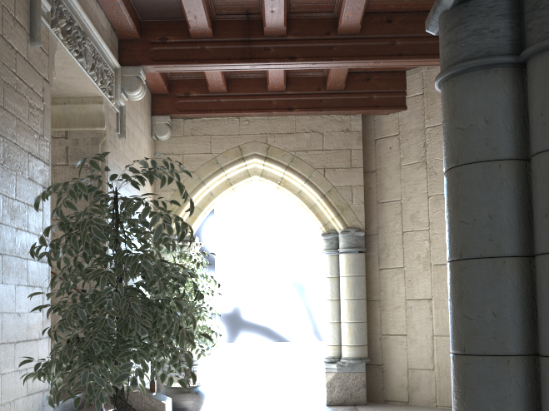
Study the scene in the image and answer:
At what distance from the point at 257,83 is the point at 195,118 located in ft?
2.40

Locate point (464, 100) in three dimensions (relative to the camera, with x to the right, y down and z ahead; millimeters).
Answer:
(465, -257, 1831)

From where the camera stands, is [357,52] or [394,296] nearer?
[357,52]

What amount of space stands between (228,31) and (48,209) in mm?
2588

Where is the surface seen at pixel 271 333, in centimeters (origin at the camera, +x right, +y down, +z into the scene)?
(-4, 160, 915)

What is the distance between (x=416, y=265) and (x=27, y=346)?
14.6ft

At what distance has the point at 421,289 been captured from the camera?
7149 millimetres

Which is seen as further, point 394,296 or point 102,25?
point 394,296

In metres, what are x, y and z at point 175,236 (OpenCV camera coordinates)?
(-1.00, 0.32, 7.43)

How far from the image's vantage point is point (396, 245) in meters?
7.41

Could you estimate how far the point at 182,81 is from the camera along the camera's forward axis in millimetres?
7542

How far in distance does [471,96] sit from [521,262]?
42cm

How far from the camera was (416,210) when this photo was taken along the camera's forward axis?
23.9 ft

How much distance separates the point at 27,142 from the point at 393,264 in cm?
447

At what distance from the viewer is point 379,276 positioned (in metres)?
7.52

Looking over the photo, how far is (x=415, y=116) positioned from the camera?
740 centimetres

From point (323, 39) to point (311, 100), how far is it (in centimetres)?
149

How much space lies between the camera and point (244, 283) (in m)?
9.25

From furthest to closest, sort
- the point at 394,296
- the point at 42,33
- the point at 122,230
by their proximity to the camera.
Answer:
the point at 394,296, the point at 42,33, the point at 122,230

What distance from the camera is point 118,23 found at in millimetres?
5736

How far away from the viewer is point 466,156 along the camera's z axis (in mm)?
1812

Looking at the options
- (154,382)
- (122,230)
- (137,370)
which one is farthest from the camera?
(154,382)

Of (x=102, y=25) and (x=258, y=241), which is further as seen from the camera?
(x=258, y=241)
